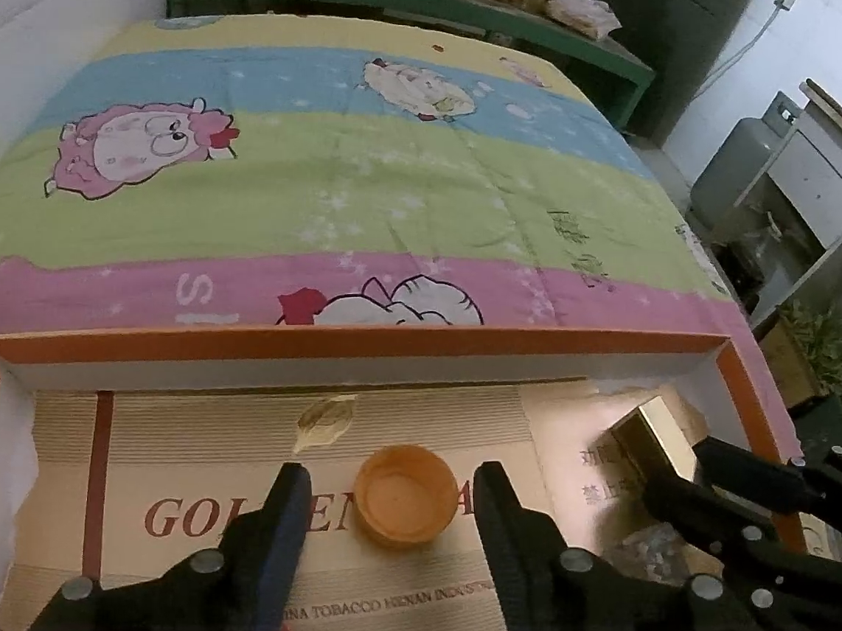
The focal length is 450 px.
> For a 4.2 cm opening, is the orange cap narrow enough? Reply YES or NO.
YES
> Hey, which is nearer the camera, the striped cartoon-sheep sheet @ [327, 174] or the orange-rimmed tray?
the orange-rimmed tray
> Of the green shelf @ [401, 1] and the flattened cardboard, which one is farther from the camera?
the green shelf
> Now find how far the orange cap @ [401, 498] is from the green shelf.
about 66.5 cm
